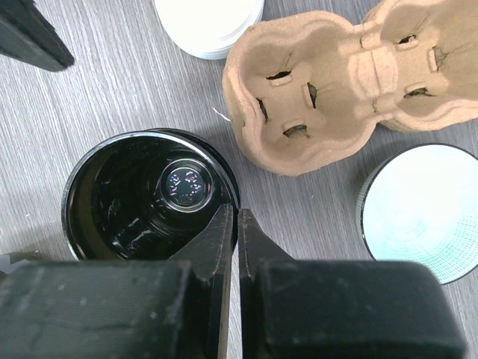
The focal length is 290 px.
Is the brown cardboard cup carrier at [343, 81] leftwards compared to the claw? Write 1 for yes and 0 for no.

0

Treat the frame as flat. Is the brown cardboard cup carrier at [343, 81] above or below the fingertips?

Above.

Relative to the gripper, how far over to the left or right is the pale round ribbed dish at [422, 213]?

Right by 17.0 centimeters.

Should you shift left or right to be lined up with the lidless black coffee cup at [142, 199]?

Left.

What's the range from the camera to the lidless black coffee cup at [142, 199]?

19.9 centimeters.

